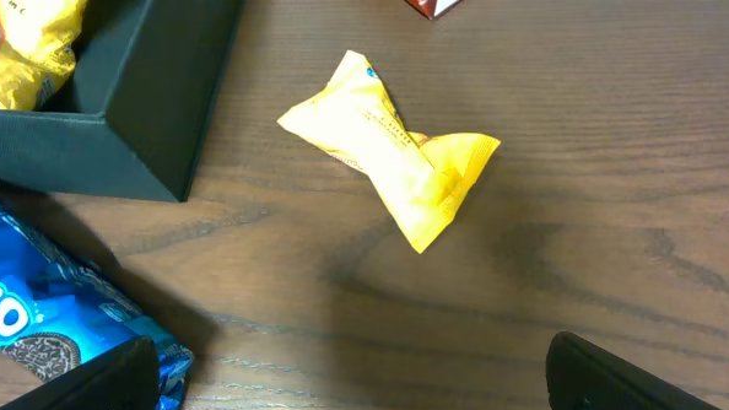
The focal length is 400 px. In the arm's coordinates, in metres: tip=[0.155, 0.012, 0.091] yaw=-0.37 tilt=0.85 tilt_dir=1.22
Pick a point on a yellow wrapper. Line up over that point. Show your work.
Yellow wrapper: pixel (421, 170)
Where the gripper would land: (351, 381)
Error right in the picture ~ 0.034 m
Error up in the picture ~ 0.090 m
Picture right, in the arm's axes = (cos(yaw), sin(yaw)) = (cos(-0.37), sin(-0.37)) = (0.932, -0.362)
Picture up, in the arm's axes = (-sin(yaw), cos(yaw)) = (0.362, 0.932)
Move = error right * picture right + error up * picture up = 0.034 * (0.932, -0.362) + 0.090 * (0.362, 0.932) = (0.064, 0.072) m
New position = tip + move = (0.155, 0.012) + (0.064, 0.072) = (0.219, 0.084) m
Distance to move = sqrt(0.064**2 + 0.072**2) = 0.096 m
Lined up to begin with (within 0.02 m)? 0.096 >= 0.02, so no
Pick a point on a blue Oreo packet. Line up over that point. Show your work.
Blue Oreo packet: pixel (34, 296)
Where the gripper would land: (351, 381)
Error right in the picture ~ -0.133 m
Error up in the picture ~ 0.031 m
Picture right, in the arm's axes = (cos(yaw), sin(yaw)) = (cos(-0.37), sin(-0.37)) = (0.932, -0.362)
Picture up, in the arm's axes = (-sin(yaw), cos(yaw)) = (0.362, 0.932)
Move = error right * picture right + error up * picture up = -0.133 * (0.932, -0.362) + 0.031 * (0.362, 0.932) = (-0.113, 0.077) m
New position = tip + move = (0.155, 0.012) + (-0.113, 0.077) = (0.042, 0.089) m
Distance to move = sqrt((-0.113)**2 + 0.077**2) = 0.137 m
Lined up to begin with (within 0.02 m)? 0.137 >= 0.02, so no
